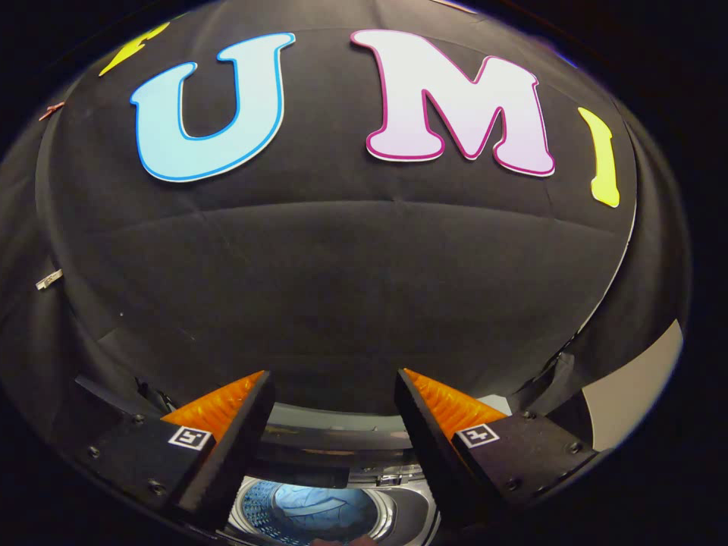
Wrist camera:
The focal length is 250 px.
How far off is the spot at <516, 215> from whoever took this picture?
357 mm, roughly.

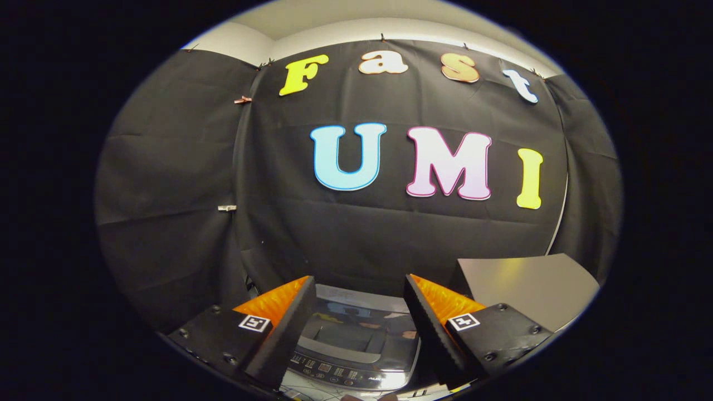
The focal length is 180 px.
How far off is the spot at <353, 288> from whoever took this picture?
763 mm, roughly.

